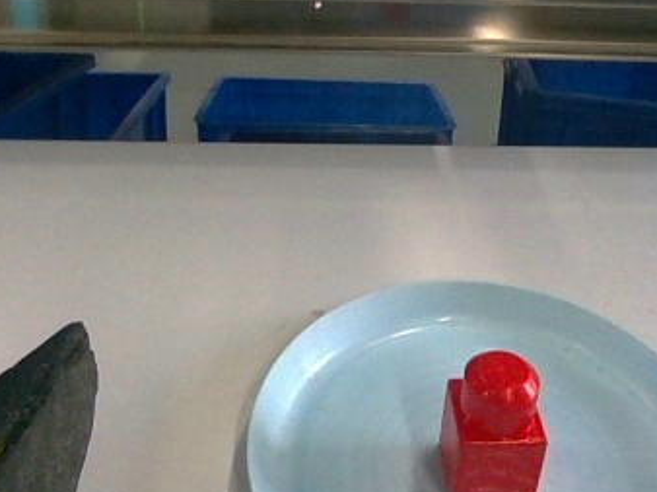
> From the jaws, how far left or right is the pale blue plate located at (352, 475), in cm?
Approximately 1cm to the left.
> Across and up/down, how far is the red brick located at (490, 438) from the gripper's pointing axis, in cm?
You'd move 4cm to the right and 15cm down.
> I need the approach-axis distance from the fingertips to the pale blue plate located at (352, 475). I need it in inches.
5in from the fingertips.
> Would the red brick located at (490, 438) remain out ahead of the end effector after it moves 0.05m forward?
Yep
